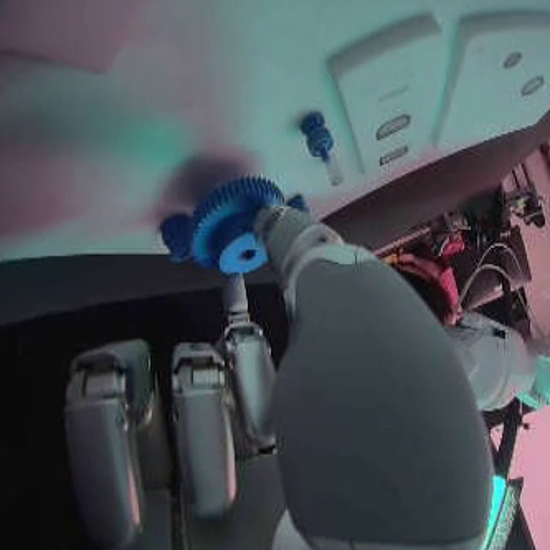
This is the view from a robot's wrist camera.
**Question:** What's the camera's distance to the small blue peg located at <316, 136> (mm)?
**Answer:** Looks like 113mm.

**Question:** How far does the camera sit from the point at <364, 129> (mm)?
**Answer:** The point at <364, 129> sits about 121mm away.

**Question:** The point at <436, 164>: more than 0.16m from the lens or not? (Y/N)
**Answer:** Y

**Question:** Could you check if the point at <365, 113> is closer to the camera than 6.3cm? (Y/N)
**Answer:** N

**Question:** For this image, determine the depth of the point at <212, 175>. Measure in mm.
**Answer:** Roughly 129mm.

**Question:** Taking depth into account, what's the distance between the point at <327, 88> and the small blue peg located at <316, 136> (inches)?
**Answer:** The distance is about 0.9in.

